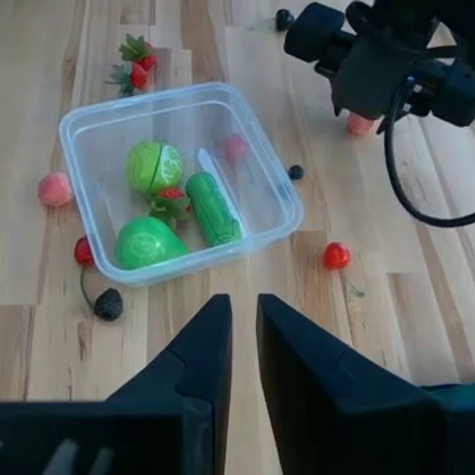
Q: Would the hand remain short of the green cucumber-like stick following a 0.19 m forward move along its axis?
A: Yes
Q: Would the hand remain short of the small strawberry following a 0.7 m forward move along its axis?
A: No
Q: Would the hand remain short of the red cherry following a 0.2 m forward move along its axis?
A: Yes
Q: Would the hand remain short of the pink ball following a 0.7 m forward move along its axis?
A: No
Q: What lateral offset separates the pink ball from the gripper's fingertips?
A: Approximately 0.149 m to the left.
Q: distance left right from fingers to the small strawberry?
A: Close to 0.043 m to the left.
